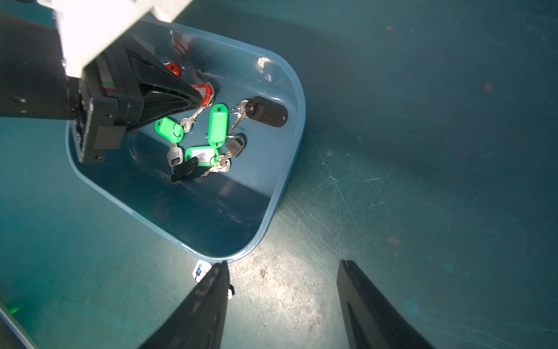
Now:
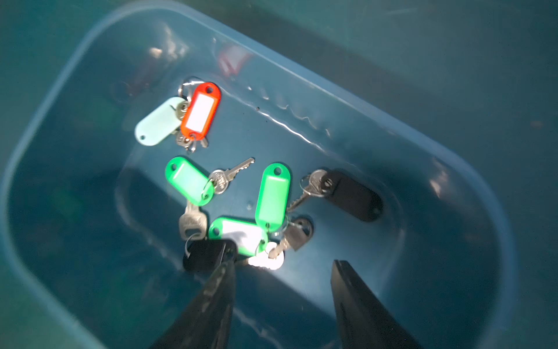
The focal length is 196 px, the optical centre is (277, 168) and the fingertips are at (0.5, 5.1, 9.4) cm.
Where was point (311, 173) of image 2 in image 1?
[239, 104]
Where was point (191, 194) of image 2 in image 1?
[171, 136]
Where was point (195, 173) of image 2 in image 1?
[172, 123]
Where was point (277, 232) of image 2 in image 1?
[223, 147]
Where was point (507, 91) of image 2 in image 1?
[364, 12]
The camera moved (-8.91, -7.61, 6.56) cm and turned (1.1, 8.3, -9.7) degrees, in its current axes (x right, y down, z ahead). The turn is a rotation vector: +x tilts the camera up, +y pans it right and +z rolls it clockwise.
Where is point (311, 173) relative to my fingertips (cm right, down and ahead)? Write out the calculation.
Match in image 1: (239, 104)
Lens distortion: small
With the camera's turn undone = (239, 104) rotated by (-1.1, -8.3, 9.7) degrees = (221, 98)
Parallax in x = 221 - 311 = -90 px
Pixels from centre = 221 - 277 = -56 px
Depth = (focal length * move right - pixels from centre * move ahead) / parallax = (196 * (-8.91) - (-56) * 6.56) / (-90) = (-1746.36 - (-367.36)) / (-90) = -1379 / (-90) = 15.3 cm
Right of the camera = (x - centre x) * depth / focal length = (311 - 277) * 15.3 / 196 = 2.7 cm
Down from the camera = (y - centre y) * depth / focal length = (173 - 168) * 15.3 / 196 = 0.4 cm
Offset = (right, down, depth) - fingertips = (2.7, 0.4, 15.3) - (0.5, 5.1, 9.4) = (2.2, -4.7, 5.9) cm
Between the fingers? no
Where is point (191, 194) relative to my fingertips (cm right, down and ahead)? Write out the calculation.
Match in image 1: (171, 136)
Lens distortion: small
With the camera's turn undone = (171, 136) rotated by (-1.1, -8.3, 9.7) degrees = (139, 116)
Parallax in y = 116 - 194 = -78 px
Pixels from centre = 116 - 168 = -52 px
Depth = (focal length * move down - pixels from centre * move ahead) / parallax = (196 * (-7.61) - (-52) * 6.56) / (-78) = (-1491.56 - (-341.12)) / (-78) = -1150.44 / (-78) = 14.7 cm
Right of the camera: about -6.5 cm
Down from the camera: about 1.8 cm
Offset = (right, down, depth) - fingertips = (-6.5, 1.8, 14.7) - (0.5, 5.1, 9.4) = (-7.0, -3.3, 5.3) cm
Between the fingers? no
